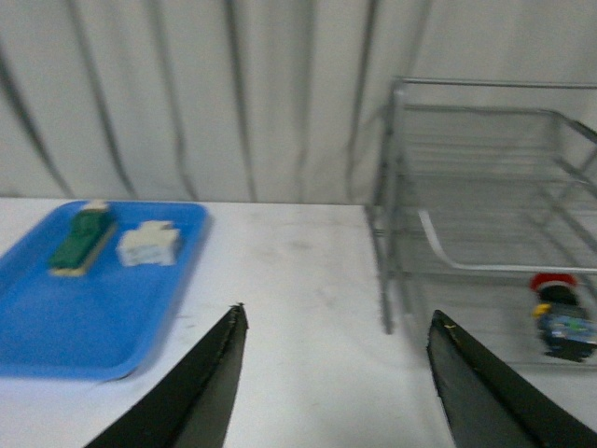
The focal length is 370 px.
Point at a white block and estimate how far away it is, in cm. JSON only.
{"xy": [147, 245], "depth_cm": 54.3}
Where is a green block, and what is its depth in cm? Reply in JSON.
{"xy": [81, 241], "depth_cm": 56.3}
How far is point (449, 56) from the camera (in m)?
0.506
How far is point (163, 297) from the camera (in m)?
0.468
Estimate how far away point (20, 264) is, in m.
0.533
